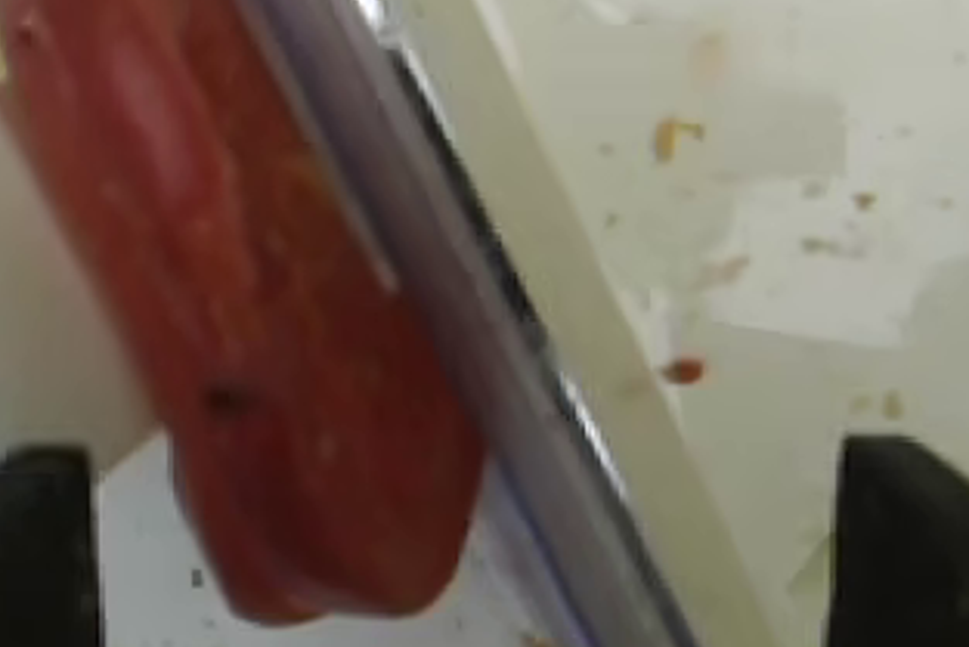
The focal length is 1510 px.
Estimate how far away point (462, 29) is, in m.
0.19
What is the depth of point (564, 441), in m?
0.19
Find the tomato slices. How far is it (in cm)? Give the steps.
Pixel: (233, 243)
Endpoints: (93, 297), (331, 185)
Size in the image = √((331 − 93)² + (297 − 185)²) = 263 px
Actual size ≈ 2.7 cm
Depth = focal length × actual size ÷ size in the image = 1510 × 2.7 ÷ 263 = 15.5 cm
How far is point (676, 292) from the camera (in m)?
0.20
